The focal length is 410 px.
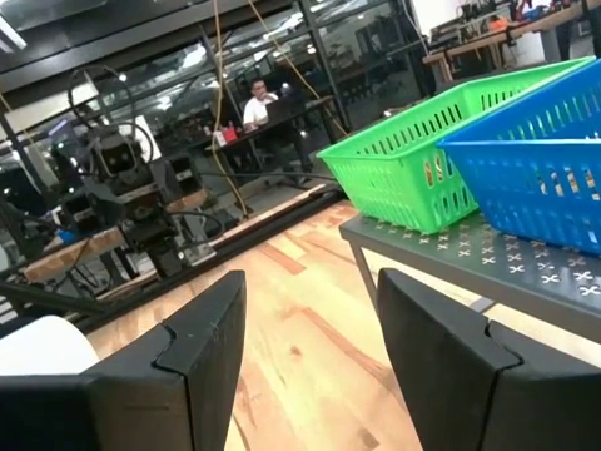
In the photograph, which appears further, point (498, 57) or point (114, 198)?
point (498, 57)

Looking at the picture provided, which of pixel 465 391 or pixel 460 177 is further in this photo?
pixel 460 177

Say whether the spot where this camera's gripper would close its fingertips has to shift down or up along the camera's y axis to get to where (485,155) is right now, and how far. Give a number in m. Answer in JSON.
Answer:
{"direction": "up", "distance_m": 0.050}

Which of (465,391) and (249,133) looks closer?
(465,391)

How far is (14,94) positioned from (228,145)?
1.972 meters

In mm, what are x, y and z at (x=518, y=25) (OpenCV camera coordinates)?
(1609, -1473, 3061)

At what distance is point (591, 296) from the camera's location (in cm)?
15.5

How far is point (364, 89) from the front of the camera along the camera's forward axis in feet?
12.519

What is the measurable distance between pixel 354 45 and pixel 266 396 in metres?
3.852

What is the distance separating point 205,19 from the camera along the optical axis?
3804 mm

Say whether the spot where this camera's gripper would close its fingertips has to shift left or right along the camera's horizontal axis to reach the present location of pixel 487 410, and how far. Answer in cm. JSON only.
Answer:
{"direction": "right", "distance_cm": 2.2}

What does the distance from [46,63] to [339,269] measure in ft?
13.296

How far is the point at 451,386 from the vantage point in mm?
71

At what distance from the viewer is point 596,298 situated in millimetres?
153

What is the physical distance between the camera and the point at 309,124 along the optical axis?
3.700 m

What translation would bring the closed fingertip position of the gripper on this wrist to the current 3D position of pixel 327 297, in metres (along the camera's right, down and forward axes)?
(0.026, 0.070, 0.396)

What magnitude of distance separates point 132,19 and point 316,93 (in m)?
1.821

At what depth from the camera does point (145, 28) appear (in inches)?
145.56

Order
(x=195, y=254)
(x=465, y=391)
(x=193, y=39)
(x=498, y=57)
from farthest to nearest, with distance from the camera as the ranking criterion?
(x=193, y=39)
(x=498, y=57)
(x=195, y=254)
(x=465, y=391)

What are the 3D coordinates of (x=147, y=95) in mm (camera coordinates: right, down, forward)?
(-1348, -1138, 3534)

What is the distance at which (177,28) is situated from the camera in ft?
12.285

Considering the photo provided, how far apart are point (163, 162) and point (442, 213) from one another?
0.426 meters

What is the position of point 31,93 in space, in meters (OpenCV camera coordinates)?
(-2.397, -1.179, 3.526)

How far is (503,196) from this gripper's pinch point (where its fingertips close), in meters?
0.134

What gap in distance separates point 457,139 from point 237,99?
3.654 meters

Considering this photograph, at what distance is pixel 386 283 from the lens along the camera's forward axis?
0.099 m

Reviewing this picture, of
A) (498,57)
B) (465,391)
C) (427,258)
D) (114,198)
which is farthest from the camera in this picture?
(498,57)
